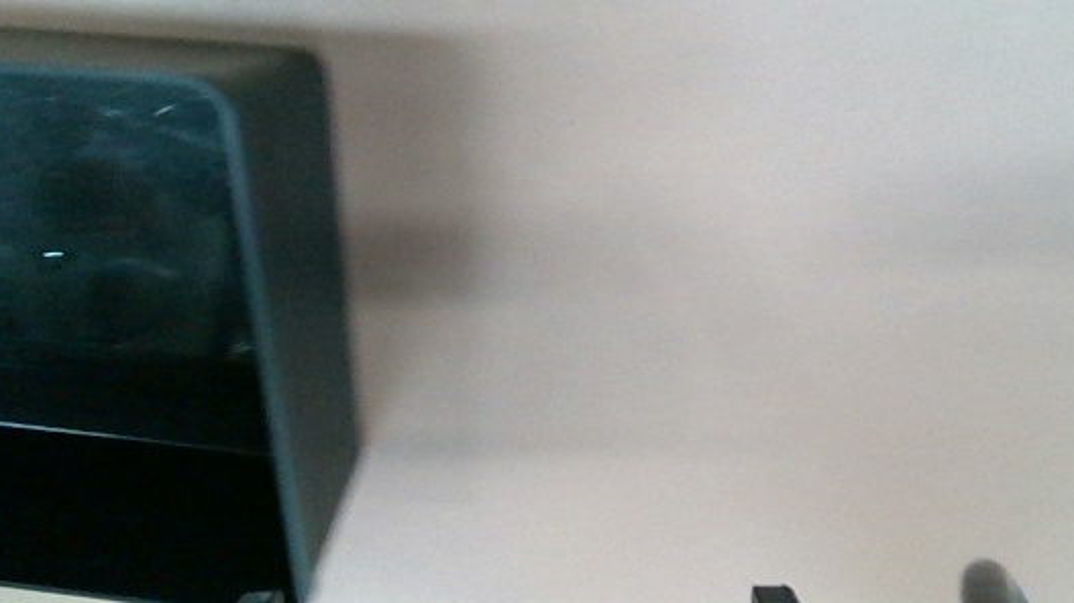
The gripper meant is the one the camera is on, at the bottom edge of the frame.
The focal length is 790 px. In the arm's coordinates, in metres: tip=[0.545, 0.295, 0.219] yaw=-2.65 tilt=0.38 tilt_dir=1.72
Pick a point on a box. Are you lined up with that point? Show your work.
Box: at (98, 290)
Going straight down, the gripper lands at: (605, 226)
Offset right in the image ≈ -0.235 m
Offset up in the image ≈ -0.028 m
Image right, in the arm's axes = (cos(yaw), sin(yaw)) = (cos(-2.65), sin(-2.65)) = (-0.882, -0.472)
Image up, in the arm's axes = (-sin(yaw), cos(yaw)) = (0.472, -0.882)
Move = offset right * image right + offset up * image up = -0.235 * (-0.882, -0.472) + (-0.028) * (0.472, -0.882) = (0.194, 0.136) m
Target = tip + move = (0.545, 0.295) + (0.194, 0.136) = (0.739, 0.431) m
Distance to move = sqrt(0.194^2 + 0.136^2) = 0.237 m
Lined up (within 0.02 m)? 0.237 >= 0.02, so no
